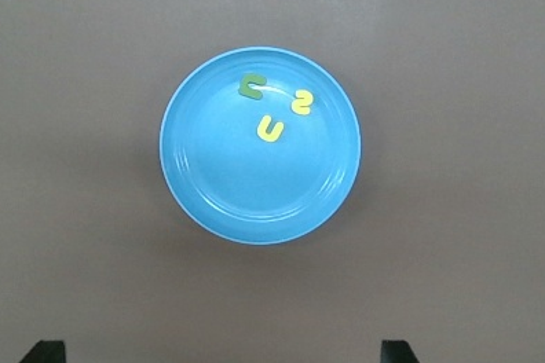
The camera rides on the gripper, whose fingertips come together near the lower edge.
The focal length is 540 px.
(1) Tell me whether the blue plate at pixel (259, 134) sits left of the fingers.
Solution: no
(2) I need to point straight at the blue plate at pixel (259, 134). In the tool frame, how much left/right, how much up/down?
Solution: right 0.010 metres; up 0.046 metres
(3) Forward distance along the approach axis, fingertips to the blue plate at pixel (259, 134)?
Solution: 0.382 metres
